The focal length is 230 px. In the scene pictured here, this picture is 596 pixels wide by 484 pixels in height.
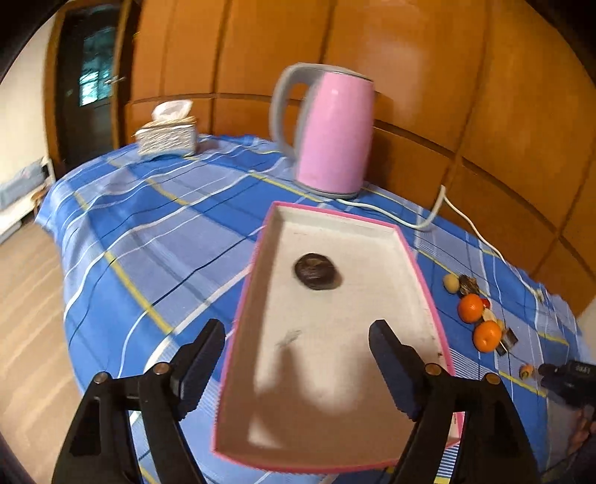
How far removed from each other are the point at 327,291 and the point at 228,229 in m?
0.16

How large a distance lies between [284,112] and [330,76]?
0.10m

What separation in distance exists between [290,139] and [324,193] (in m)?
0.29

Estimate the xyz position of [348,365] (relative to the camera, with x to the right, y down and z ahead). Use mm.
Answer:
(45, 91, 177)

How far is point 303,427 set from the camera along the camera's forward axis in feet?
0.44

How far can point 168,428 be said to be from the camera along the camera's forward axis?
0.04 m

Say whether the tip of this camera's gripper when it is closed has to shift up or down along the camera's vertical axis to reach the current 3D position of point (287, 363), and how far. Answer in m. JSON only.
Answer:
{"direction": "down", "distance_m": 0.050}

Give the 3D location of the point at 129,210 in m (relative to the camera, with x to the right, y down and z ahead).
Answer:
(-0.270, -0.079, 0.296)

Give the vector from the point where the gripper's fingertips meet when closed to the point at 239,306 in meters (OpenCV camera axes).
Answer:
(-0.044, 0.002, 0.042)

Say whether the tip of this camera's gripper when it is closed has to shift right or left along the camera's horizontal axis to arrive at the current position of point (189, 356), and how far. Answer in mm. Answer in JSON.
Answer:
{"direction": "left", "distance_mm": 41}

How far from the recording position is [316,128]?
336 mm

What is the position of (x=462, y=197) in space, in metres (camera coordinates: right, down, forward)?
(0.402, -0.149, 0.430)

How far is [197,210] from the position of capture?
1.074ft

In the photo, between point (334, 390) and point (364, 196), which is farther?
point (364, 196)

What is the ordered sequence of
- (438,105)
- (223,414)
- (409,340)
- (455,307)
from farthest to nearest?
1. (438,105)
2. (455,307)
3. (409,340)
4. (223,414)

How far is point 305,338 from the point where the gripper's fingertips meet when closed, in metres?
0.07

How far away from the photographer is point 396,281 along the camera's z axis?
26.7 centimetres

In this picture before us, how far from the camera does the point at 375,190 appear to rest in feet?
1.58

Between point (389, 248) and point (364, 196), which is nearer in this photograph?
point (389, 248)

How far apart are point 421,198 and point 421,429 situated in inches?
21.94

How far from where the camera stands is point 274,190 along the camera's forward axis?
0.40 metres

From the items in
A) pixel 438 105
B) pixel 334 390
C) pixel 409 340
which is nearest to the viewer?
pixel 334 390

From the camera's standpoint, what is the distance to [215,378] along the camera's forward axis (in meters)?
0.15

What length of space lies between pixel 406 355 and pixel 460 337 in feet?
0.73

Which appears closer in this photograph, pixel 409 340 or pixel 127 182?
pixel 409 340

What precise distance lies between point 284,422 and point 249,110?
2.481 feet

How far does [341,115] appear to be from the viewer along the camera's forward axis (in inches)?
12.35
